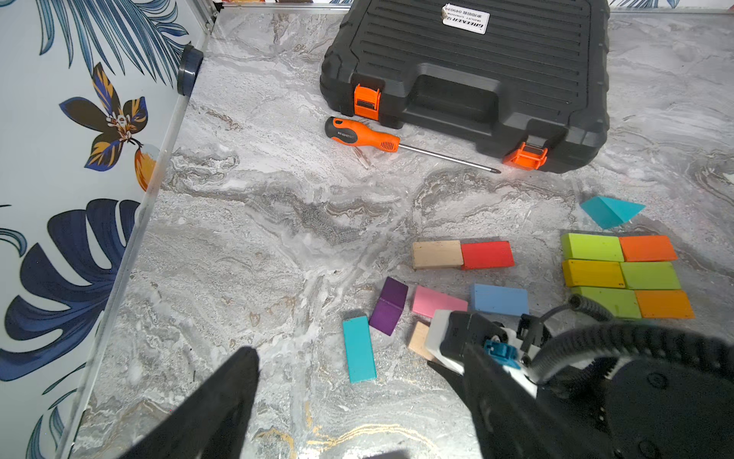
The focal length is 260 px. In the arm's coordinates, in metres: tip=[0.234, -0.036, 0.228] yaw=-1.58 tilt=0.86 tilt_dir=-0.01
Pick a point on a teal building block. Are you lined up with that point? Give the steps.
Teal building block: pixel (358, 343)
Spot straight below the gripper: (361, 339)
Error right in the image ~ -0.004 m
Error up in the image ~ -0.003 m
Image right, in the arm's axes = (cos(yaw), sin(yaw)) = (cos(-1.58), sin(-1.58)) = (-0.009, -1.000)
Image up, in the arm's axes = (-sin(yaw), cos(yaw)) = (1.000, -0.009)
Move = error right * image right + error up * image up = -0.004 * (-0.009, -1.000) + (-0.003) * (1.000, -0.009) = (-0.003, 0.004) m
Target = tip + move = (0.234, -0.036) + (-0.003, 0.004) = (0.231, -0.032) m
Length of the move = sqrt((-0.003)**2 + 0.004**2) = 0.005 m
Lined up (within 0.02 m)? 0.005 < 0.02, so yes
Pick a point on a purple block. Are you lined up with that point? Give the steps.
Purple block: pixel (391, 303)
Spot straight below the gripper: (361, 339)
Error right in the image ~ 0.034 m
Error up in the image ~ 0.035 m
Image right, in the arm's axes = (cos(yaw), sin(yaw)) = (cos(-1.58), sin(-1.58)) = (-0.009, -1.000)
Image up, in the arm's axes = (-sin(yaw), cos(yaw)) = (1.000, -0.009)
Move = error right * image right + error up * image up = 0.034 * (-0.009, -1.000) + 0.035 * (1.000, -0.009) = (0.035, -0.034) m
Target = tip + move = (0.234, -0.036) + (0.035, -0.034) = (0.269, -0.070) m
Length of the move = sqrt(0.035**2 + (-0.034)**2) = 0.049 m
Lined up (within 0.02 m)? 0.049 >= 0.02, so no
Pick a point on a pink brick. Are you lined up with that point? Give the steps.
Pink brick: pixel (432, 300)
Spot straight below the gripper: (361, 339)
Error right in the image ~ 0.083 m
Error up in the image ~ 0.040 m
Image right, in the arm's axes = (cos(yaw), sin(yaw)) = (cos(-1.58), sin(-1.58)) = (-0.009, -1.000)
Image up, in the arm's axes = (-sin(yaw), cos(yaw)) = (1.000, -0.009)
Move = error right * image right + error up * image up = 0.083 * (-0.009, -1.000) + 0.040 * (1.000, -0.009) = (0.039, -0.083) m
Target = tip + move = (0.234, -0.036) + (0.039, -0.083) = (0.273, -0.119) m
Length of the move = sqrt(0.039**2 + (-0.083)**2) = 0.092 m
Lined up (within 0.02 m)? 0.092 >= 0.02, so no
